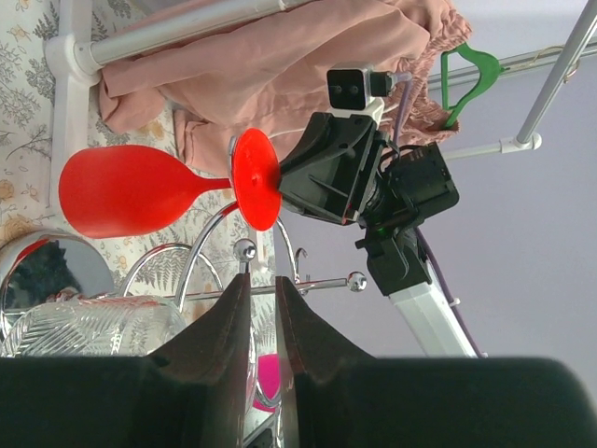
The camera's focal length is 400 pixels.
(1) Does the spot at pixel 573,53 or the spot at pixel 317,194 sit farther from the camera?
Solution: The spot at pixel 573,53 is more distant.
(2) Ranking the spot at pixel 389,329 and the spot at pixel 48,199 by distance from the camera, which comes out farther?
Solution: the spot at pixel 389,329
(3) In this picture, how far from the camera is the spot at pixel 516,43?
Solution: About 0.880m.
